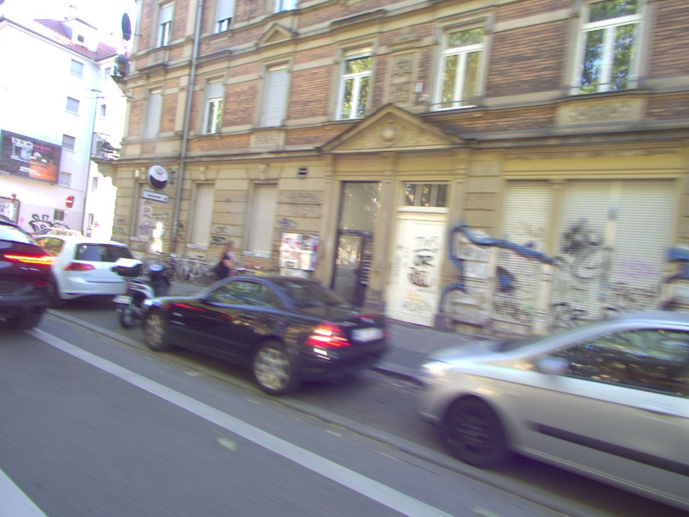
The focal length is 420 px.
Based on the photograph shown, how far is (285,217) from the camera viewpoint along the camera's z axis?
1355 centimetres

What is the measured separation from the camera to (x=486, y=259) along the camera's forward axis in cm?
994

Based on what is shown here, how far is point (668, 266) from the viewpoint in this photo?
828cm

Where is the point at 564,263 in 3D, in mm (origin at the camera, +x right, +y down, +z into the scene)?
(4788, 103, 9295)

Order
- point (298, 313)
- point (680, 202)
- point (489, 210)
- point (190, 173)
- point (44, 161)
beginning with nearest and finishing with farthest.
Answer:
point (298, 313) < point (680, 202) < point (489, 210) < point (190, 173) < point (44, 161)

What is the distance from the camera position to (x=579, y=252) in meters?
9.15

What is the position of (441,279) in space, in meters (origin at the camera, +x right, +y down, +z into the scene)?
(2.41, 0.51, 10.61)

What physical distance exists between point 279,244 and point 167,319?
769 cm

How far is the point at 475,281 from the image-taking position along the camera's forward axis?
10.1 m

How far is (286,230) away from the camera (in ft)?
44.2

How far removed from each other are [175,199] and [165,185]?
2.08ft

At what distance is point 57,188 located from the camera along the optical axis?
3182 centimetres

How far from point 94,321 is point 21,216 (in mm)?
29130

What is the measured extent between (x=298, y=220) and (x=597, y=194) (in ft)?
26.0

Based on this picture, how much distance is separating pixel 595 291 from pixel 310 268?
7213mm

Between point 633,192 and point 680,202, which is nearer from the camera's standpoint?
point 680,202

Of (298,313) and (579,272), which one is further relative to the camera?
(579,272)

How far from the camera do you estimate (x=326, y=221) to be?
12.6 metres

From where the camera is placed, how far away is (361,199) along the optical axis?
543 inches

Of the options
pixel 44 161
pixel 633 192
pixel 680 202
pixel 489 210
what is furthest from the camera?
pixel 44 161

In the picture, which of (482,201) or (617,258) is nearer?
(617,258)

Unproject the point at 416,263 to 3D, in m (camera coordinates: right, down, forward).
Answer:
(1.90, 0.12, 11.22)

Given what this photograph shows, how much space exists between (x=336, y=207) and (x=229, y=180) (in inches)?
188
